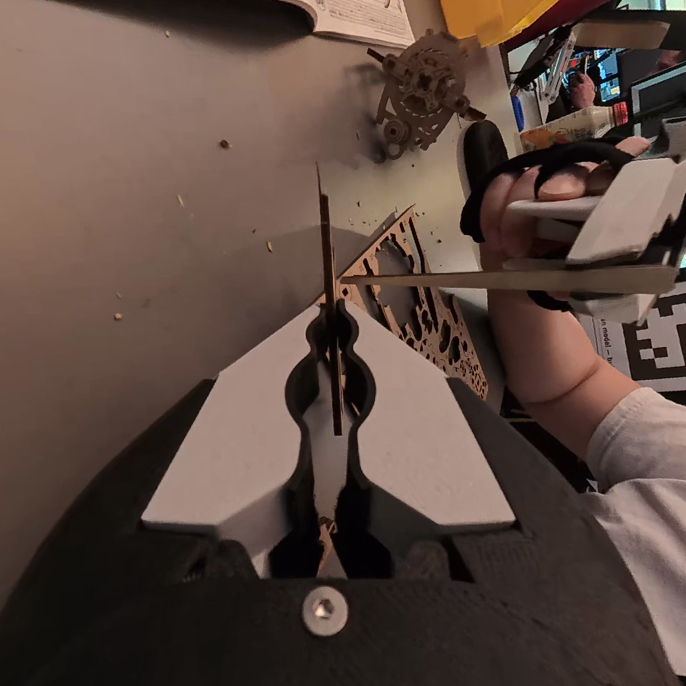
Q: delta depth point (112,4) vs point (29,455)? Measure in millimeters.
A: 26mm
Q: Determine the distance from point (323,498) to point (112,4). Measure in millimeters.
A: 181mm
Q: depth from camera for point (302,370)
Measure in millimeters.
A: 100mm
Q: How far is point (321,30) located from point (419,188)? Measure in millimeters.
A: 120mm
Q: Which of point (323,498) or point (61,1) is the shorter distance from the camera?
A: point (61,1)
Q: Let me know the depth of point (321,30). Measure in millimeters.
A: 194mm
Q: How far does the camera sit from point (419,188)? Measure in millimeters.
A: 283mm
